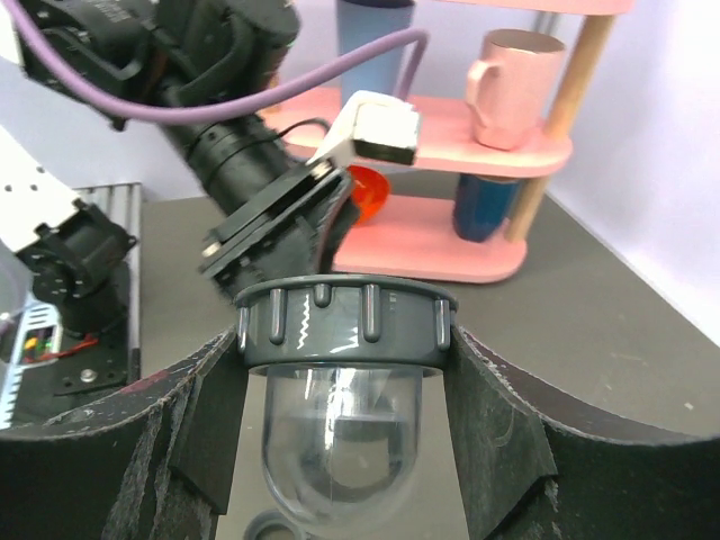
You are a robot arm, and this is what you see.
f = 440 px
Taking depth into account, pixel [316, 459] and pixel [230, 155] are 206 mm apart.
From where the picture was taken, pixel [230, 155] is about 267 mm away.
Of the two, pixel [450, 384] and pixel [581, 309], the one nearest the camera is pixel [450, 384].
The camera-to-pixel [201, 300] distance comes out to 567 mm.
